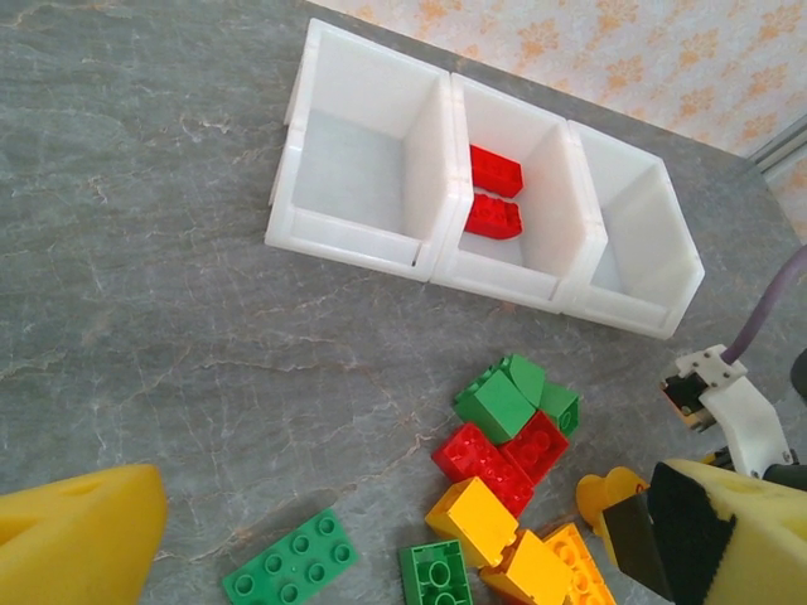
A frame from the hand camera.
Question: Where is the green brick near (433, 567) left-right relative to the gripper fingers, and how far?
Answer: Right 0.018 m

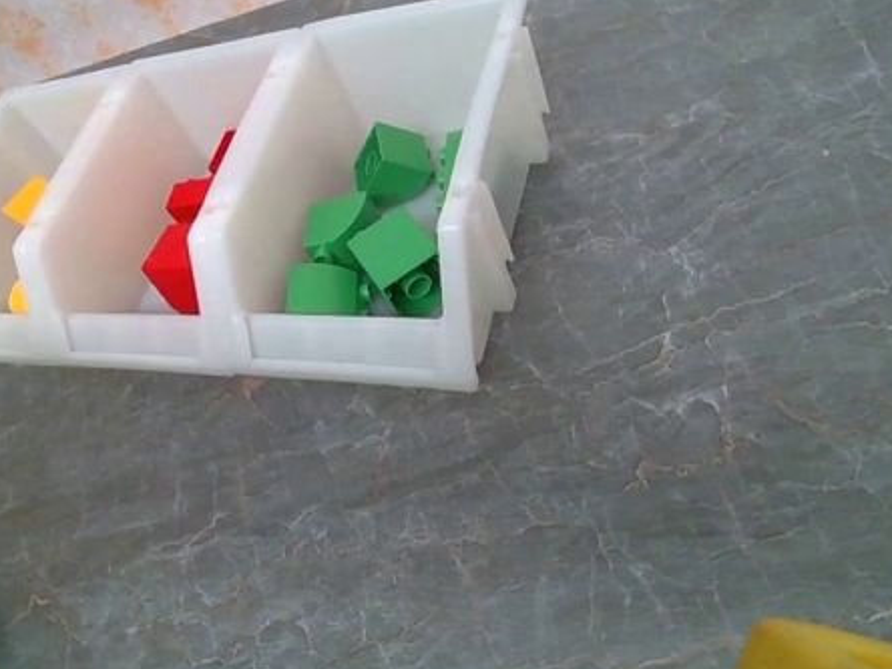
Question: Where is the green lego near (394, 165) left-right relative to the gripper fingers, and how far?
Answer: Right 0.026 m

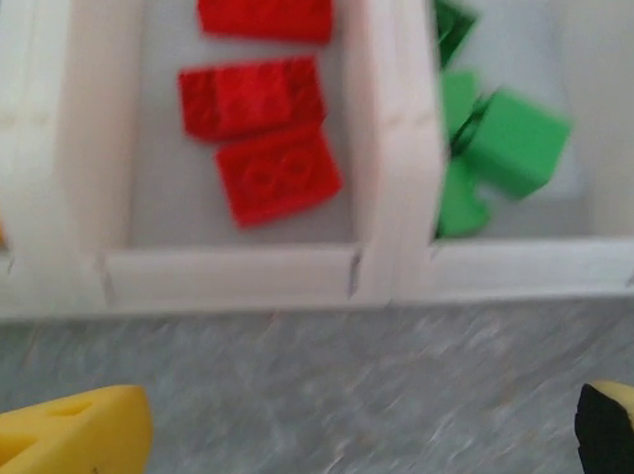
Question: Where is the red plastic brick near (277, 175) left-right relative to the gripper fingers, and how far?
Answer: Left 0.034 m

